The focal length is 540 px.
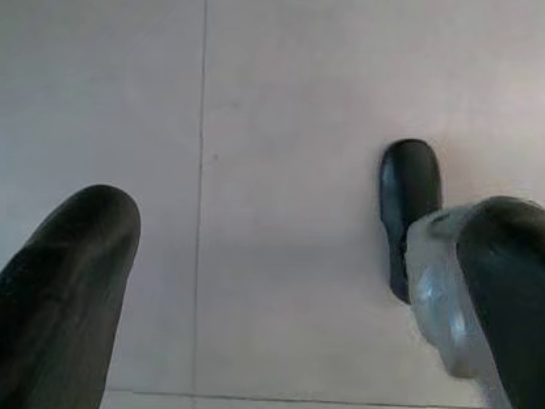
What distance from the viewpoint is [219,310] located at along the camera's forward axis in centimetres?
64.2

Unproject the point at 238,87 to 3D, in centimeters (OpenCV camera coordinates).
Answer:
(-3.9, -13.3, 60.6)

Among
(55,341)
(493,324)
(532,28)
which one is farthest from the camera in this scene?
(532,28)

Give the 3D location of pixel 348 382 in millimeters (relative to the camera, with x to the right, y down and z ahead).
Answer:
(92, 215, 651)

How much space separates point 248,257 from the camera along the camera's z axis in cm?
63.1

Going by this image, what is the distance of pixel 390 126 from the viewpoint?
608 mm

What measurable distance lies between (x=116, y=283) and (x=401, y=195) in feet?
1.730

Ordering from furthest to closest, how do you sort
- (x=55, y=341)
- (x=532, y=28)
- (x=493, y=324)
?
1. (x=532, y=28)
2. (x=493, y=324)
3. (x=55, y=341)

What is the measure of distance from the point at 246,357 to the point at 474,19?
472 mm

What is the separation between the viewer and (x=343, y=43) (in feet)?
1.964

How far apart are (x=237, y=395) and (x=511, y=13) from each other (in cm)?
54.6

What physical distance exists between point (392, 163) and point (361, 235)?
91 millimetres

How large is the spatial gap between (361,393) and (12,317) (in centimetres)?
64.5

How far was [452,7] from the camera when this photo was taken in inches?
23.36

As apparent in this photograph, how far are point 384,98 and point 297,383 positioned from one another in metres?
0.354

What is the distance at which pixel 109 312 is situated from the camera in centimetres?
8.9

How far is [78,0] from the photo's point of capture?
595 millimetres

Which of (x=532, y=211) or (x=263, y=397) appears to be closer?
(x=532, y=211)

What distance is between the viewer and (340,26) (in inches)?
23.48

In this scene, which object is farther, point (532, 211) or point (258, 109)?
point (258, 109)

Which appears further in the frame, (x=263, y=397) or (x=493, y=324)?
(x=263, y=397)

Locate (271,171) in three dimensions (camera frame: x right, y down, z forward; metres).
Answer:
(-0.002, -0.039, 0.617)

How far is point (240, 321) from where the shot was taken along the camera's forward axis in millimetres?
644
